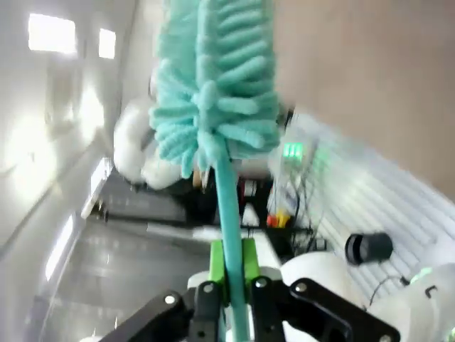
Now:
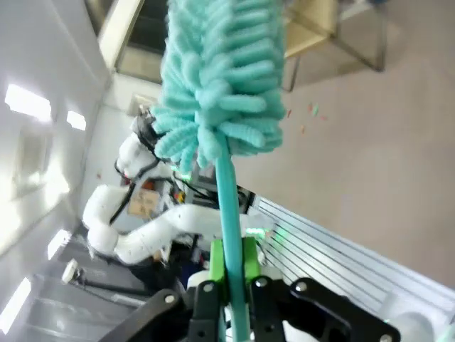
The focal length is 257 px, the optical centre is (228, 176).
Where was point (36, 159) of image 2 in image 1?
[68, 97]
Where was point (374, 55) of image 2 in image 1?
out of view
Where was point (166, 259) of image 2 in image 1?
[204, 184]
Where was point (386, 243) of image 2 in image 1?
[436, 177]
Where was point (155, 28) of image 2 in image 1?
out of view
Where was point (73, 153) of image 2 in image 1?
[107, 87]
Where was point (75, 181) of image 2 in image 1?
[112, 114]
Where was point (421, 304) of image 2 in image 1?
out of view
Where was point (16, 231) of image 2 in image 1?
[54, 171]
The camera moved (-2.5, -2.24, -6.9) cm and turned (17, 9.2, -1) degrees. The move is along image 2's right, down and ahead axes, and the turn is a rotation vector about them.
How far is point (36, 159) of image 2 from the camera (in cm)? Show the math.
In image 1: (68, 97)
Lens distortion: too large to triangulate
Depth ≈ 263.5 cm
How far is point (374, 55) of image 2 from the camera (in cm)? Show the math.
In image 1: out of view, so can't triangulate
Depth ≈ 50.2 cm
